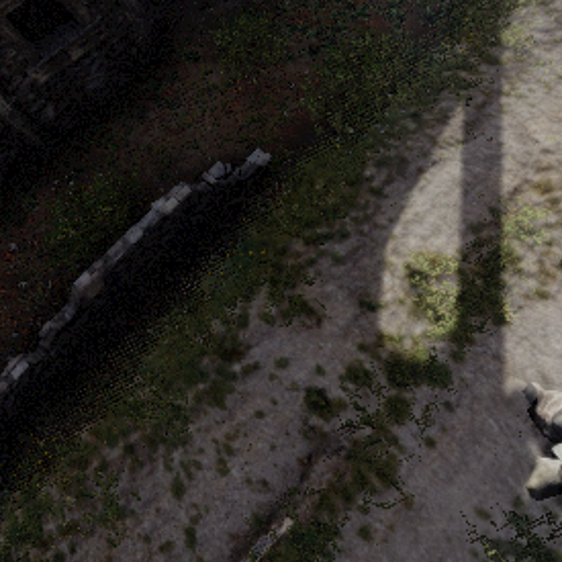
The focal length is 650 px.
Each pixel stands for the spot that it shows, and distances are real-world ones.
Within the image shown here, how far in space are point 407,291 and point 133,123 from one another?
191 inches

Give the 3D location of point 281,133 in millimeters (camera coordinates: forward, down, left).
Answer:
(8920, -2082, 17)

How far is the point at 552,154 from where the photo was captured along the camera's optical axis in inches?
306

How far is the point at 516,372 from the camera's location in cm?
680

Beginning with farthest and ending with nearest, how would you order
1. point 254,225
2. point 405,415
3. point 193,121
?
point 193,121, point 254,225, point 405,415

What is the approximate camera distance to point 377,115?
8.29m

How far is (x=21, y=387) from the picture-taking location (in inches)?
291

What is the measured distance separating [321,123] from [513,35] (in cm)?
274

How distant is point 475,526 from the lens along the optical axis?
6208mm

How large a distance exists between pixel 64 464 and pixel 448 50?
23.5 ft

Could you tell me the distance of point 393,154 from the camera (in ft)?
26.9

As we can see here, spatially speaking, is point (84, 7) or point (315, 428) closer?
point (315, 428)

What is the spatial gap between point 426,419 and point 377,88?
4.14 m

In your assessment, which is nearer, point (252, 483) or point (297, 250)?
point (252, 483)

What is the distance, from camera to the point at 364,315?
7.37 metres

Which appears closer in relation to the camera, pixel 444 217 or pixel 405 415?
pixel 405 415

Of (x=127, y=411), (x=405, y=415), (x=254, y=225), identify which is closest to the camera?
(x=405, y=415)

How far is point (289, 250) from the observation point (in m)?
7.93

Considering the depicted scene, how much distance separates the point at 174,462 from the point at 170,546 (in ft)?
2.49

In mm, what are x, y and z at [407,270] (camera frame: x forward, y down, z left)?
(7498, -172, -1373)

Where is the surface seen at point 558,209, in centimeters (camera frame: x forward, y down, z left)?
(745, -84, -300)

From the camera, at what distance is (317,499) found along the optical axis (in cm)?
670

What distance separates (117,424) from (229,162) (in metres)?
3.71
